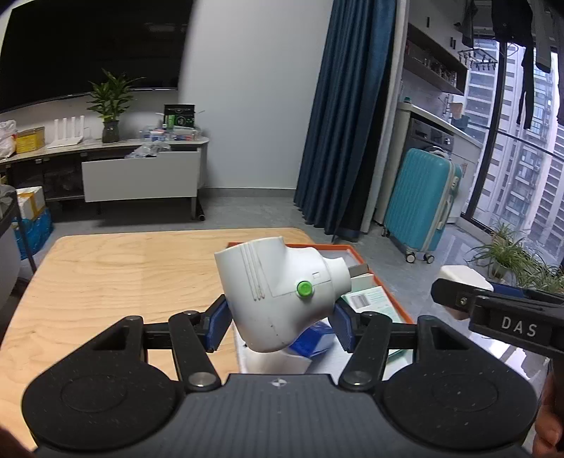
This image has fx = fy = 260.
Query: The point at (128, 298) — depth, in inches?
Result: 11.9 in
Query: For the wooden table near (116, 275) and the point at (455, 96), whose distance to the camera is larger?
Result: the point at (455, 96)
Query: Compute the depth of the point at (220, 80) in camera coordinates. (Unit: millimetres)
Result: 1278 mm
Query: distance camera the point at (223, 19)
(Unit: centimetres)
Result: 108.0 cm
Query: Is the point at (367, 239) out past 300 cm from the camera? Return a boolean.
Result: false
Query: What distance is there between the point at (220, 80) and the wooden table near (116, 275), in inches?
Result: 53.7 in
